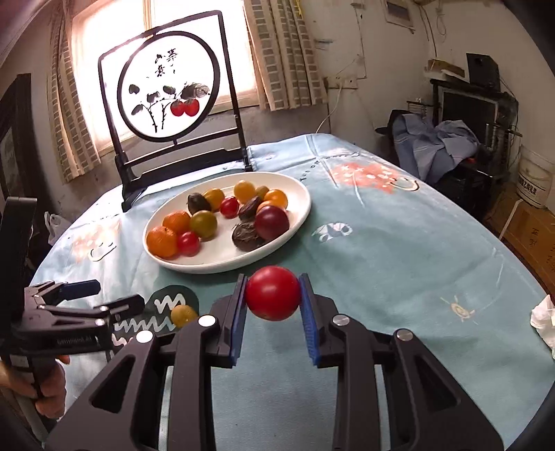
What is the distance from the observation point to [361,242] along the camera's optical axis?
223 mm

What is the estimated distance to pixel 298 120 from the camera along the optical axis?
3.508ft

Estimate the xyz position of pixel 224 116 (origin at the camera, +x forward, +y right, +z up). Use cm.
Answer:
(101.1, -26.9, 58.5)

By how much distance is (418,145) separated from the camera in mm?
776

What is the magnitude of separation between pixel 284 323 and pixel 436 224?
0.241 meters

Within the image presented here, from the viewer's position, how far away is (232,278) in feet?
0.756

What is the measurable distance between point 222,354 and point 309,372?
0.108 metres

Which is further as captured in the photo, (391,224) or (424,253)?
(391,224)

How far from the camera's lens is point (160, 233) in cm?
24.7

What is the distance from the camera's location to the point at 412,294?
6.25 inches

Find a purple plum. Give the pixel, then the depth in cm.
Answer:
[272, 222], 23.0 cm

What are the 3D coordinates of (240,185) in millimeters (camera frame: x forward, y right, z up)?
(353, -58, 70)

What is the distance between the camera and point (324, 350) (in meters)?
0.063

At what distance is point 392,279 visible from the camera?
18.1cm

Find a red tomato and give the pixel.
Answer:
(273, 293)

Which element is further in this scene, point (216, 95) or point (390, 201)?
point (216, 95)

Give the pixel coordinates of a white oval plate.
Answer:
(225,260)

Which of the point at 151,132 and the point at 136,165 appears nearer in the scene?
the point at 151,132

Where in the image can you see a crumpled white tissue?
(545,319)

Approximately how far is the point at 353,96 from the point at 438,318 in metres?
1.283

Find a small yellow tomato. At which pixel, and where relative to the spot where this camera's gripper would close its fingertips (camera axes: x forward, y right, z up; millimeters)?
[184,315], offset (46, -86, -47)

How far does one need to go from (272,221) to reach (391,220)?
0.160 metres
